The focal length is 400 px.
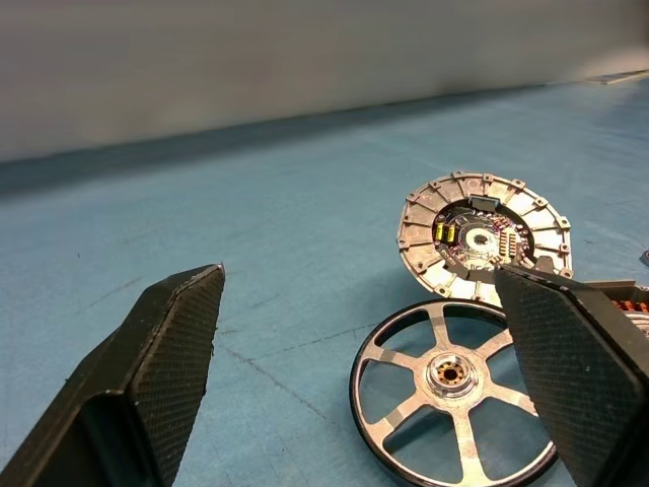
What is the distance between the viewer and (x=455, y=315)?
0.197 m

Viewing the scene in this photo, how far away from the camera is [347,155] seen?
0.504 metres

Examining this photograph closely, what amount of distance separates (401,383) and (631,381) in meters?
0.155

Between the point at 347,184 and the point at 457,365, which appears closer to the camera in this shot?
the point at 457,365

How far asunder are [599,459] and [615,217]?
1.159 ft

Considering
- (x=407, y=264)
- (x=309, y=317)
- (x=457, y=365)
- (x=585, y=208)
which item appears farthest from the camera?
(x=585, y=208)

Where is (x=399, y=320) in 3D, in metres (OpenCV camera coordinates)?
(0.036, 0.034, 0.194)

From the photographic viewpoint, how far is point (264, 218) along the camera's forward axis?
37.2cm

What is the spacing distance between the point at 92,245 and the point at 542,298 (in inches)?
14.28

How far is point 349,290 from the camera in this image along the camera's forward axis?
0.911 feet

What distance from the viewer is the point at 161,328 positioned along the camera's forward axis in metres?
0.070

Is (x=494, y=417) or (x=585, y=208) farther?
(x=585, y=208)

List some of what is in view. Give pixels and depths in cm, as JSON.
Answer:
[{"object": "rotor", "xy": [454, 398], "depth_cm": 15.8}, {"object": "lid", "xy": [484, 235], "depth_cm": 22.0}]

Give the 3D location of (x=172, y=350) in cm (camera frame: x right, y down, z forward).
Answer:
(-2.8, 1.8, 7.3)

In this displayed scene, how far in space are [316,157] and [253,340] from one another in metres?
0.312

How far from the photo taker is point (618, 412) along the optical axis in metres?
0.062

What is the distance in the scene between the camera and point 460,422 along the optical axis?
0.154m

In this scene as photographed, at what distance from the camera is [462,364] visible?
0.165 m
